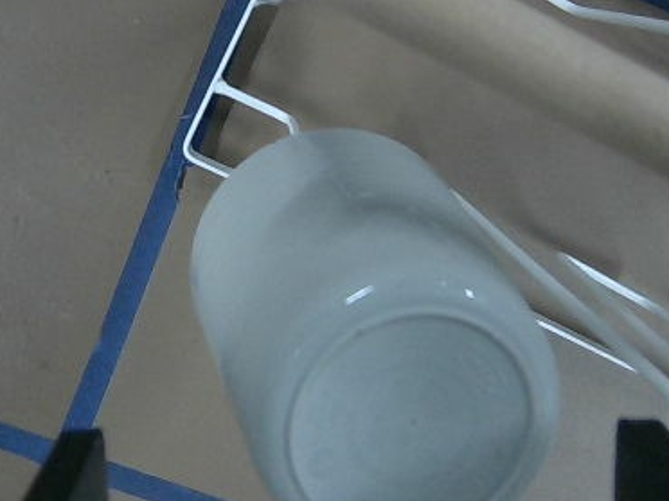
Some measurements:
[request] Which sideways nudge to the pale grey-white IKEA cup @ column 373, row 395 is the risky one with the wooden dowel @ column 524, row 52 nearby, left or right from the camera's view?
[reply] right
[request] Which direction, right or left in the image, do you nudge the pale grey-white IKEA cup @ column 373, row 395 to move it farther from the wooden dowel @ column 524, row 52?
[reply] left
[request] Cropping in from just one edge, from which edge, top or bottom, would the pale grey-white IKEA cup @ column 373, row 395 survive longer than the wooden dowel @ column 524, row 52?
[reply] top
